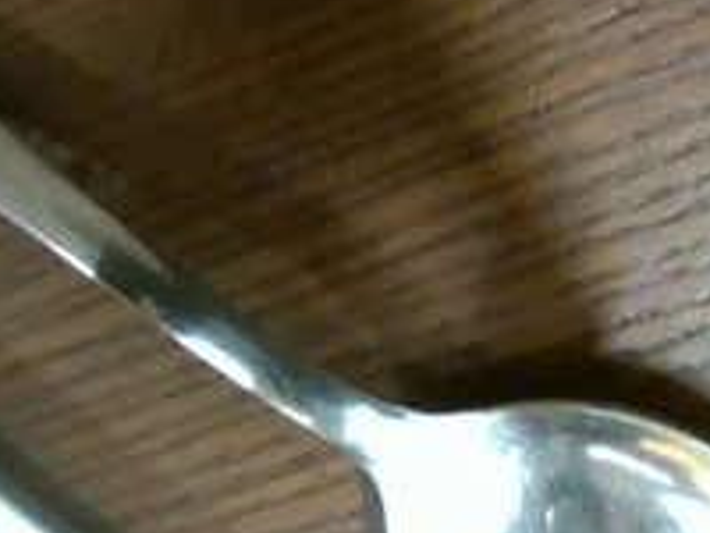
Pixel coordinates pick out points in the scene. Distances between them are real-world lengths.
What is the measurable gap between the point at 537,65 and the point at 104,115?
0.040 meters

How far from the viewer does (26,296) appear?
0.370 ft

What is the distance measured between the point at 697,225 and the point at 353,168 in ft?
0.107

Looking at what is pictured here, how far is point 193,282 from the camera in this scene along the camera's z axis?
11.2 centimetres

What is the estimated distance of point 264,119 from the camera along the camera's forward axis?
0.105m

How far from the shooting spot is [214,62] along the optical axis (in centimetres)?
10.3

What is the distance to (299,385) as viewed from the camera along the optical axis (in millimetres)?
116

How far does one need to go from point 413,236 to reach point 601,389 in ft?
0.081

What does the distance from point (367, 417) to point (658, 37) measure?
46 millimetres

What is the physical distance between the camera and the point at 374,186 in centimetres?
10.8

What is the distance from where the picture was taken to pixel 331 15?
10.2 cm

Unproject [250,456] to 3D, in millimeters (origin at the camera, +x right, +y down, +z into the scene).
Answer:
(-11, 19, 119)

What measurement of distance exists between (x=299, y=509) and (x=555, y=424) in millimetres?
28

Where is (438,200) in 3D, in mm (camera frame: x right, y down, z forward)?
(8, -6, 108)

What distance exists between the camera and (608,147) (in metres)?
0.106

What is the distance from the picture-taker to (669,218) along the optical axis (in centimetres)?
10.9

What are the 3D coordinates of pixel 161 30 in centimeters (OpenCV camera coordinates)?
(-1.7, -2.1, 10.2)
